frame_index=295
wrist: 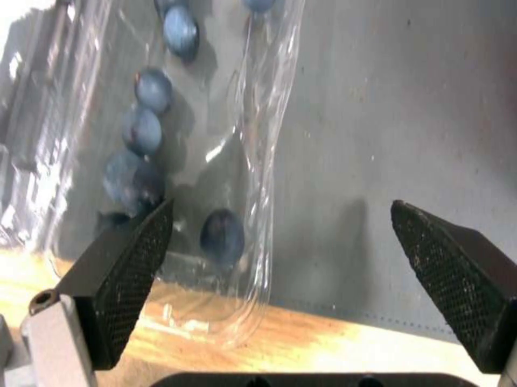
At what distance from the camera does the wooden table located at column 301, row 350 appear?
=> The camera sees the wooden table located at column 301, row 350 at a depth of 5.3 in.
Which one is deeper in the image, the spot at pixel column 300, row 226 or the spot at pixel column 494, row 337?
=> Given the spot at pixel column 494, row 337 and the spot at pixel column 300, row 226, the farther one from the lens is the spot at pixel column 300, row 226.
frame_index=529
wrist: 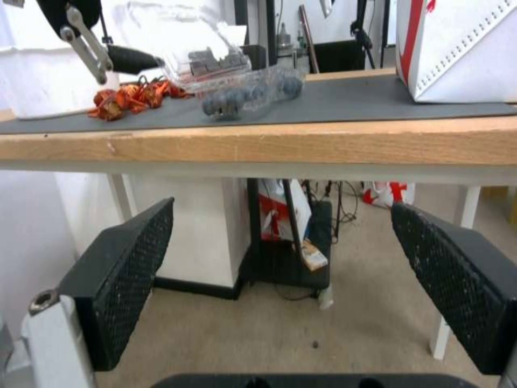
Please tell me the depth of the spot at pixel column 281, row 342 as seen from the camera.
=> The spot at pixel column 281, row 342 has a depth from the camera of 40.9 in.
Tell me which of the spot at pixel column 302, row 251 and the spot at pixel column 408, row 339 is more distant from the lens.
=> Seen from the camera, of the spot at pixel column 302, row 251 and the spot at pixel column 408, row 339 the further one is the spot at pixel column 302, row 251.
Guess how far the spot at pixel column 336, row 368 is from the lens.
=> The distance between the camera and the spot at pixel column 336, row 368 comes out to 37.2 in.
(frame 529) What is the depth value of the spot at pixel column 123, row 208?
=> Relative to the camera, the spot at pixel column 123, row 208 sits at a depth of 45.3 in.
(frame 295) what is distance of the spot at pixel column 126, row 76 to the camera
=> Along the camera's viewing axis, the spot at pixel column 126, row 76 is 5.9 in out.
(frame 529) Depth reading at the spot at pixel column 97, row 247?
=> The range from the camera to the spot at pixel column 97, row 247 is 3.3 in.
